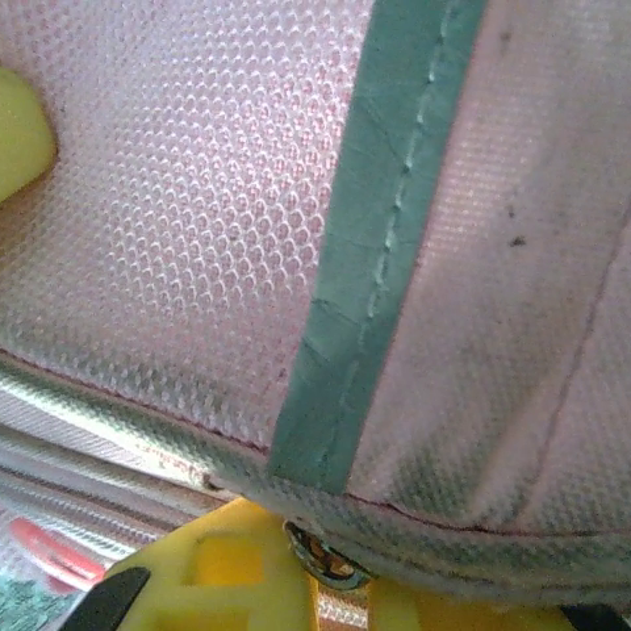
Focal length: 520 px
Question: Work out how the tool tip must move in its own frame to touch the teal strip near (370, 251). I need it in m.
Answer: 0.004m right, 0.051m up and 0.005m back

